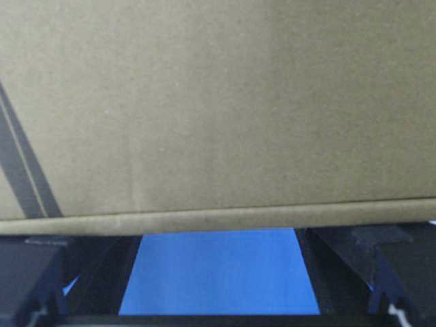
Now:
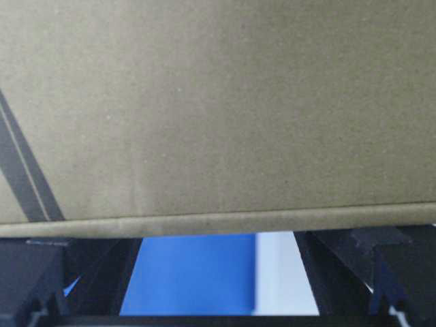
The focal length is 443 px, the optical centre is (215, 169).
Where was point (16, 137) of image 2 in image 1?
moved
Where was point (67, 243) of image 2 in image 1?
on the gripper
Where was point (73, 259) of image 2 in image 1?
on the gripper
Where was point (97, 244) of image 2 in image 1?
on the gripper
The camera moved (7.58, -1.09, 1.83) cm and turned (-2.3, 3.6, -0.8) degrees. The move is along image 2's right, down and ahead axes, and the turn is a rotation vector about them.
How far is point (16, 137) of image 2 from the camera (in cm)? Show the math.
In image 1: it moved, so can't triangulate
Estimated depth ≈ 8.9 cm
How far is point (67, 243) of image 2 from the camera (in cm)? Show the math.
In image 1: it moves with the camera, so can't triangulate
Estimated depth ≈ 9.2 cm
